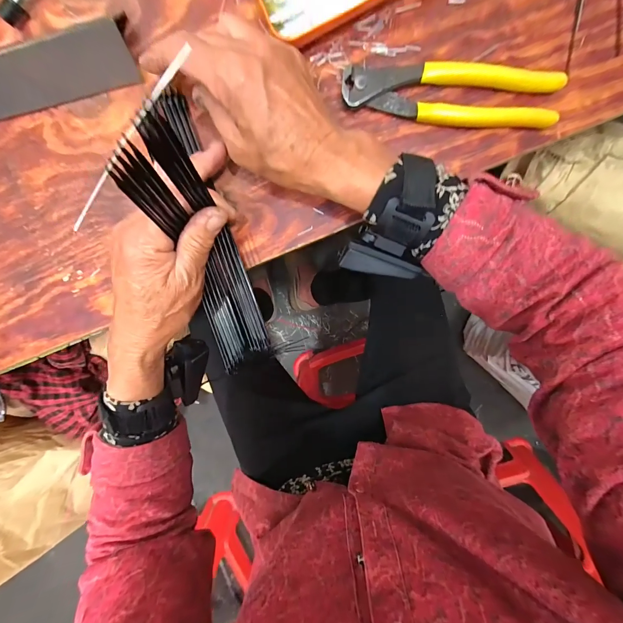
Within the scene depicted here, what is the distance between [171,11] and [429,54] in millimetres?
212

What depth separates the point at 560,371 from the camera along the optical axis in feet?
0.662

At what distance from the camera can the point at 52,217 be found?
271 millimetres

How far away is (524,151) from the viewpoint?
24.6cm

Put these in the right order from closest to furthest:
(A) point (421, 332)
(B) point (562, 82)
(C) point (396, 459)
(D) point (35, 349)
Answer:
(B) point (562, 82) < (D) point (35, 349) < (C) point (396, 459) < (A) point (421, 332)

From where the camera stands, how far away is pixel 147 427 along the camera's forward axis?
25.5 centimetres

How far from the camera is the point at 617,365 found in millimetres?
181

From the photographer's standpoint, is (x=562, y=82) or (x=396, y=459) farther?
(x=396, y=459)

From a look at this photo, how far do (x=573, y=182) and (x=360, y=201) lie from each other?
1.426ft

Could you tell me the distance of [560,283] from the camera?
0.194m

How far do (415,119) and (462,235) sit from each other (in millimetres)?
111

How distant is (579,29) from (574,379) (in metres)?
0.269

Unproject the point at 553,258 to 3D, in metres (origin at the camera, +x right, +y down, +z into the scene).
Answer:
(0.155, -0.034, 0.196)

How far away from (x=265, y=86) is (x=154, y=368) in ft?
0.713

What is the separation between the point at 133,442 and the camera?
25.5cm

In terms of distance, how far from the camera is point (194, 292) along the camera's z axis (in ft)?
0.738

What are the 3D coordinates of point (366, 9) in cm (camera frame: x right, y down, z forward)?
(4.3, -23.6, 23.8)

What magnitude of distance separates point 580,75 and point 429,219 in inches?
7.20

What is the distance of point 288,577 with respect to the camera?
0.240 metres

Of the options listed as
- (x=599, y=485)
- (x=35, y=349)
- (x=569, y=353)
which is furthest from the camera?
(x=35, y=349)

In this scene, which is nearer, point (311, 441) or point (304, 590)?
point (304, 590)

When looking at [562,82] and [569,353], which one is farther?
[562,82]

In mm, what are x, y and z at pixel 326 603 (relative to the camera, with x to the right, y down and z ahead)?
(11, 219, 228)
